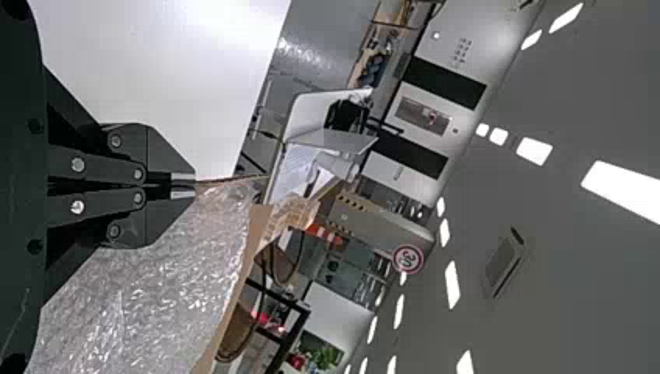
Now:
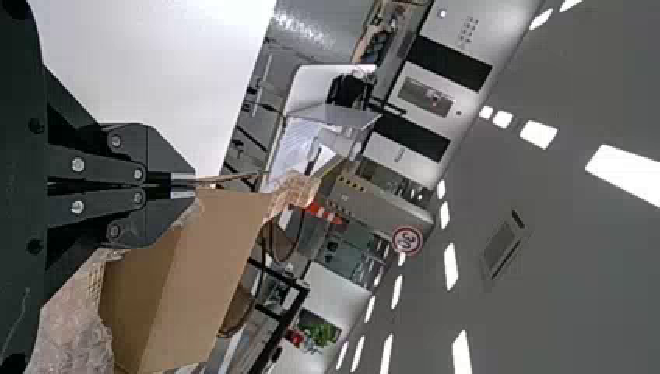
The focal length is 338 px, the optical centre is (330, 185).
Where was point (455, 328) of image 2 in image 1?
[459, 347]
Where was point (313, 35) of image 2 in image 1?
[311, 60]
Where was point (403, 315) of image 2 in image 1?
[407, 335]
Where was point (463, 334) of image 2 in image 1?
[467, 354]
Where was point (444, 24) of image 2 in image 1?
[438, 45]
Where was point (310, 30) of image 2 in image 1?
[307, 55]
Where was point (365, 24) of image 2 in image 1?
[360, 47]
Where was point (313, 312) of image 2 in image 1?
[314, 334]
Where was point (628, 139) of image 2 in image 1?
[621, 155]
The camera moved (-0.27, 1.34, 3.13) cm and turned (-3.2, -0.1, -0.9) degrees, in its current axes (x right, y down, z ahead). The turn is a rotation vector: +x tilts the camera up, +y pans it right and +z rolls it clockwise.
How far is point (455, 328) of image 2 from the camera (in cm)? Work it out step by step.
In image 1: (459, 347)
Lens distortion: small
With the camera's turn undone = (459, 347) rotated by (3.2, 0.1, 0.9) degrees = (454, 326)
Shift in y = 326 − 328 = -2 px, too small to triangulate
Depth ≈ 428.6 cm
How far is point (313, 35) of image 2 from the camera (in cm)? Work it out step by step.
In image 1: (311, 60)
Lens distortion: small
With the camera's turn undone = (311, 60) rotated by (3.2, 0.1, 0.9) degrees = (313, 38)
Shift in y = 38 − 35 = 3 px, too small to triangulate
Depth ≈ 304.5 cm
